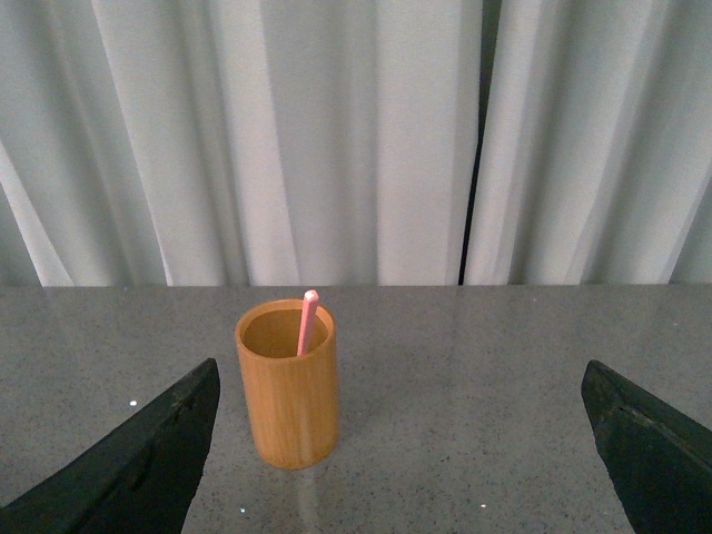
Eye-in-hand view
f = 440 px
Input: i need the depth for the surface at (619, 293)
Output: Maybe 639mm.
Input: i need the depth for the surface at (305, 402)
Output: Maybe 355mm.
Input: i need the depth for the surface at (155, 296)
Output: Maybe 649mm.
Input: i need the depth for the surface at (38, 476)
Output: Maybe 396mm.
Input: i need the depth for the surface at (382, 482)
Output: Maybe 384mm.
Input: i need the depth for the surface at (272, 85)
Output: Maybe 504mm.
